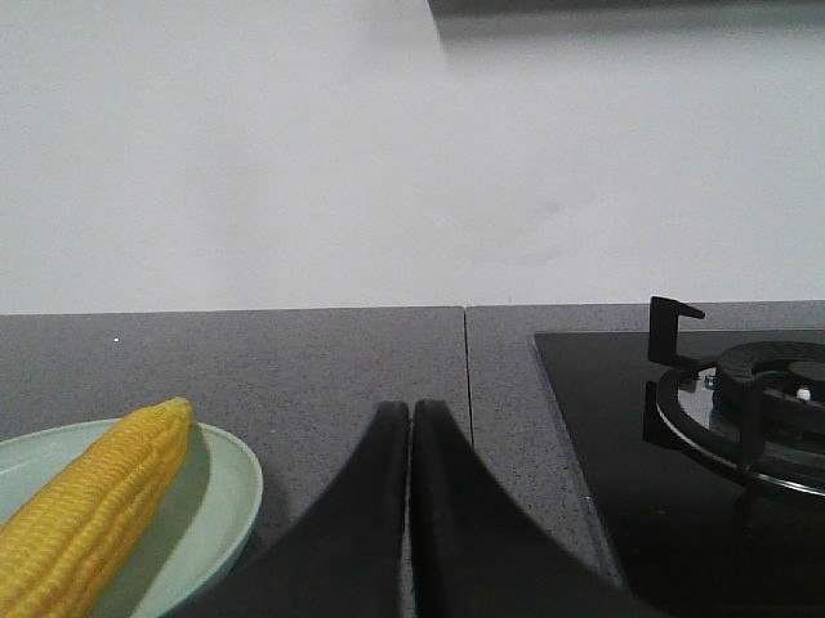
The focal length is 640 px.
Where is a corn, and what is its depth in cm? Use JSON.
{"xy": [70, 540], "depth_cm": 24.8}
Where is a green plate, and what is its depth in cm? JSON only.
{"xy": [196, 534], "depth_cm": 30.8}
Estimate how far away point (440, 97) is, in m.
0.62
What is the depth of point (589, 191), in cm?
64.0
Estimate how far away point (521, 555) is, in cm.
7.0
